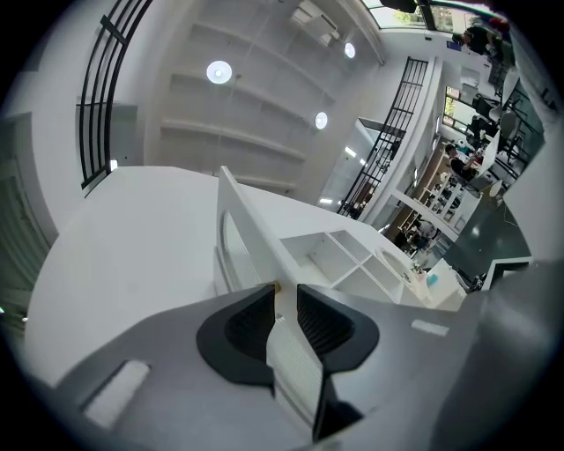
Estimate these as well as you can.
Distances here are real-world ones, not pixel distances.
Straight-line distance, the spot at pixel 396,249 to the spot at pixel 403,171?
242 centimeters
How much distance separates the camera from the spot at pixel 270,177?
480 centimeters
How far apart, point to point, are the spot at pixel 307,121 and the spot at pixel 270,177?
243 centimeters
